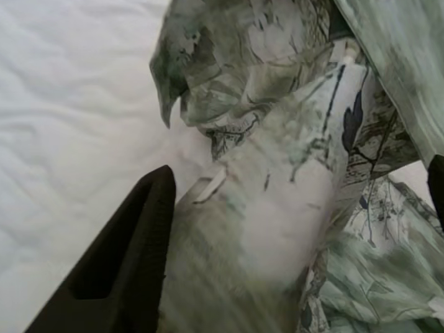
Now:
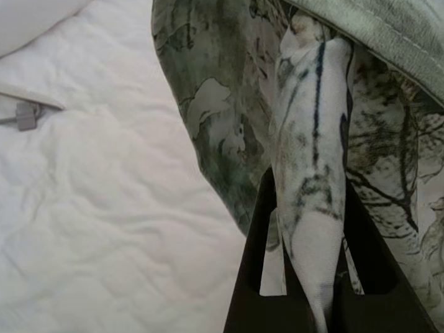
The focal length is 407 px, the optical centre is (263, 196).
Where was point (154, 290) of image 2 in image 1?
[24, 195]
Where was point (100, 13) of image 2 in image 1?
out of view
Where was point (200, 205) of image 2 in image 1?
[85, 99]
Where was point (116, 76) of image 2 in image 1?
out of view
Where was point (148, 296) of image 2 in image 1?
[15, 202]
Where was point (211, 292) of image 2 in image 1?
[93, 197]
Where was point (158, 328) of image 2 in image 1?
[27, 238]
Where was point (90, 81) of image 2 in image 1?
out of view
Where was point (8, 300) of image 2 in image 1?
out of view
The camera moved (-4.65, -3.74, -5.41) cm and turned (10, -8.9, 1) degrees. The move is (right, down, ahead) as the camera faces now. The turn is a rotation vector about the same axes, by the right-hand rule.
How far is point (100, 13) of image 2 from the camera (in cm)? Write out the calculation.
In image 1: out of view, so can't triangulate
Estimated depth ≈ 86.9 cm
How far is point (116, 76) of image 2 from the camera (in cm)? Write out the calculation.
In image 1: out of view, so can't triangulate
Estimated depth ≈ 75.3 cm
